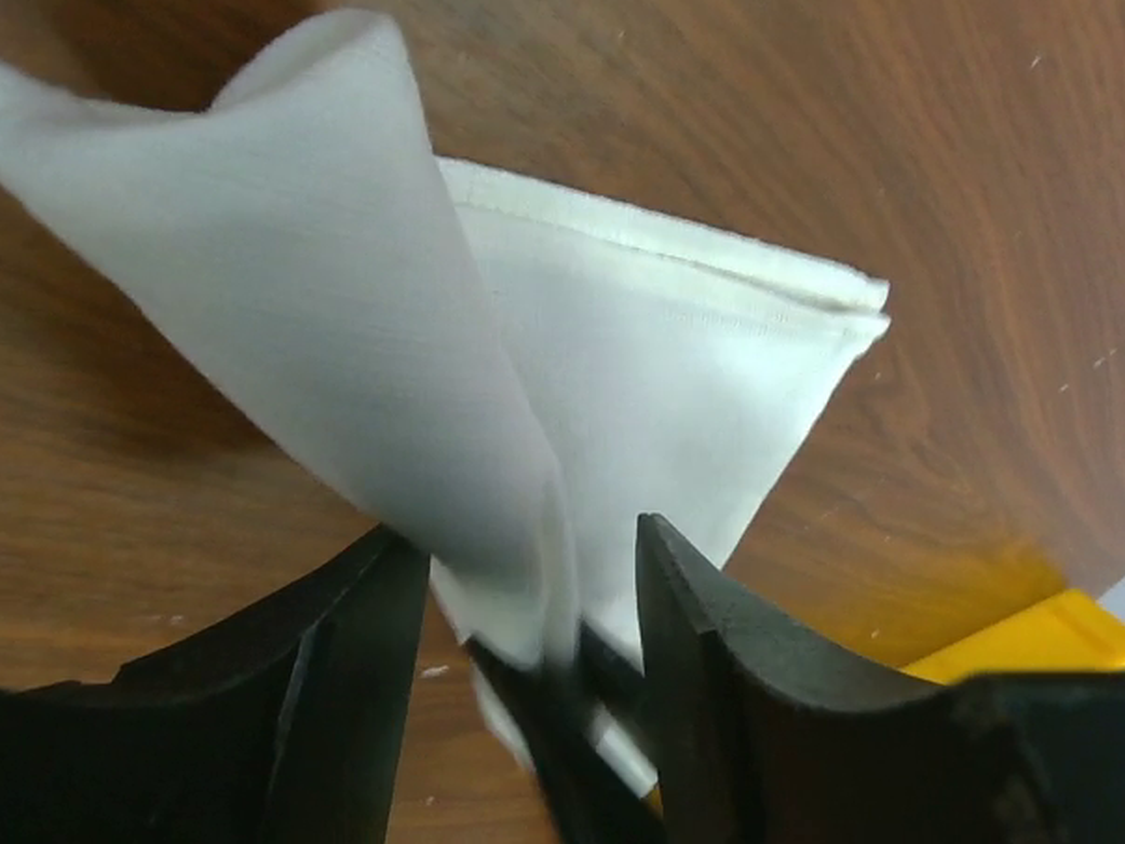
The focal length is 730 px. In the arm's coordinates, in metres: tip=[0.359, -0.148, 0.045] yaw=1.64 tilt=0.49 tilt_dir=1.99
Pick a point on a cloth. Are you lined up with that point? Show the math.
Cloth: pixel (515, 364)
Where the gripper would land: (519, 510)
Error right in the image ~ 0.009 m
Error up in the image ~ 0.022 m
Image right, in the arm's axes = (cos(yaw), sin(yaw)) = (cos(1.64), sin(1.64)) = (-0.069, 0.998)
Image up, in the arm's axes = (-sin(yaw), cos(yaw)) = (-0.998, -0.069)
Move = error right * image right + error up * image up = 0.009 * (-0.069, 0.998) + 0.022 * (-0.998, -0.069) = (-0.023, 0.007) m
New position = tip + move = (0.359, -0.148) + (-0.023, 0.007) = (0.336, -0.141) m
Length of the move = sqrt((-0.023)**2 + 0.007**2) = 0.024 m
Lined up (within 0.02 m)? 0.024 >= 0.02, so no
